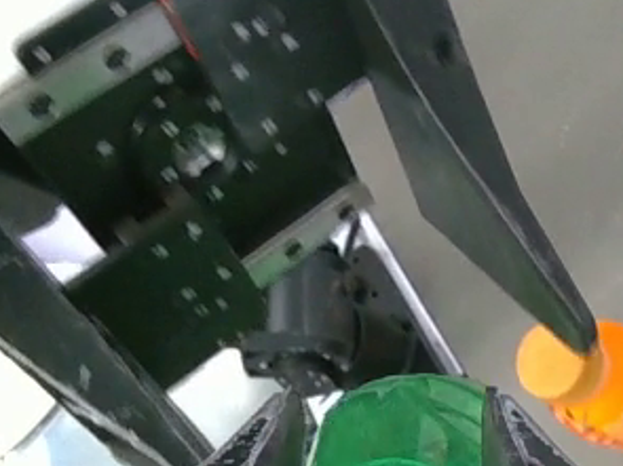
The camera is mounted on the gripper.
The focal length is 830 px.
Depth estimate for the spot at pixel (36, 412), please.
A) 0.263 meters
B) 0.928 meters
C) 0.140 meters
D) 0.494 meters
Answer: B)
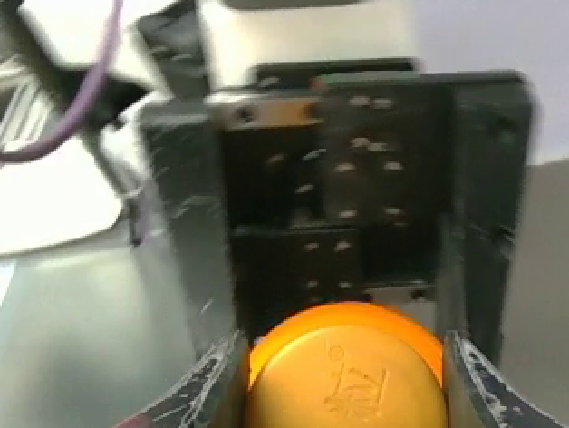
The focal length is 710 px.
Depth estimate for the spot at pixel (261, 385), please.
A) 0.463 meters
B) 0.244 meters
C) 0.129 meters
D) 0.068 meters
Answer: C)
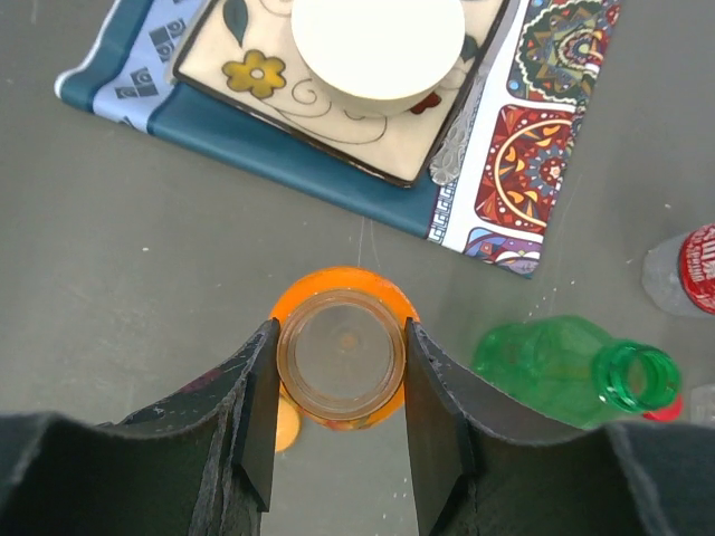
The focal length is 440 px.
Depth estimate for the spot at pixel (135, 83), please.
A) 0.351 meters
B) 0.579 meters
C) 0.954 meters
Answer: A)
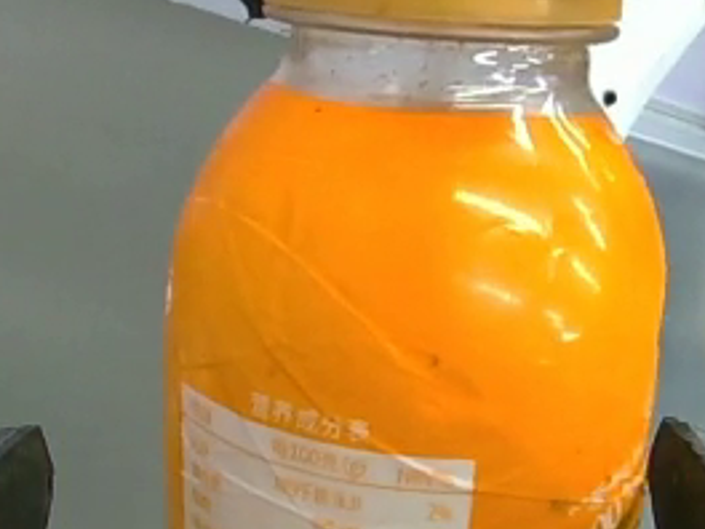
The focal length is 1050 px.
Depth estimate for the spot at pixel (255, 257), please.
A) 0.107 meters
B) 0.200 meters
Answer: A)
